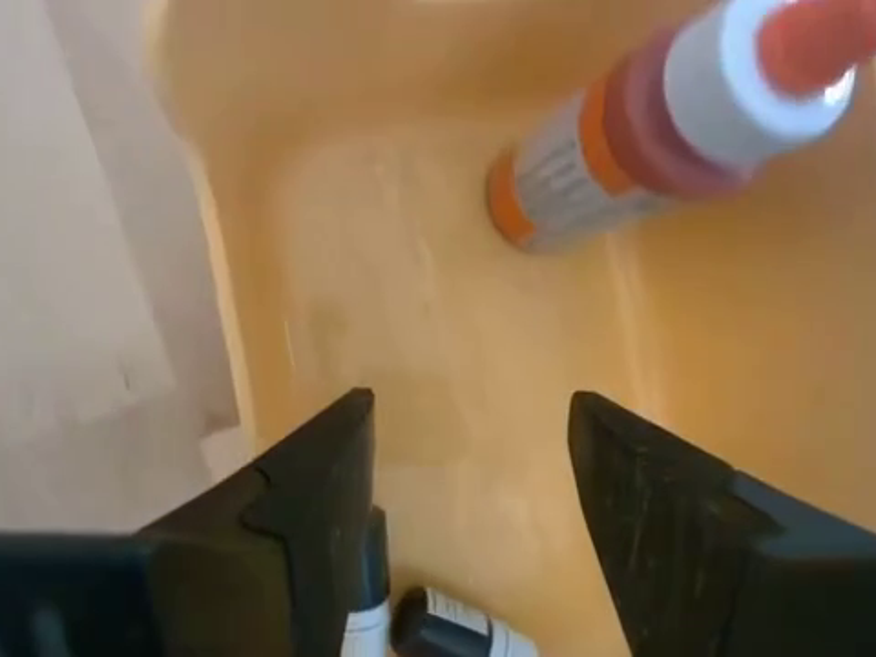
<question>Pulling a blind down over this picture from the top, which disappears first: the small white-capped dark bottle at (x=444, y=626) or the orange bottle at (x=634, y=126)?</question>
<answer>the orange bottle</answer>
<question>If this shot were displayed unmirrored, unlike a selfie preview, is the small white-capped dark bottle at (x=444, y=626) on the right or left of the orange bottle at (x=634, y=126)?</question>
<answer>left</answer>
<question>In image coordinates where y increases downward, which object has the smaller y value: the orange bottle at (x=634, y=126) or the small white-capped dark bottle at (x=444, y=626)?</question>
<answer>the orange bottle</answer>
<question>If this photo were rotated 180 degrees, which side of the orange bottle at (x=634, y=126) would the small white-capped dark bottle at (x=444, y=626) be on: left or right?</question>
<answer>right</answer>
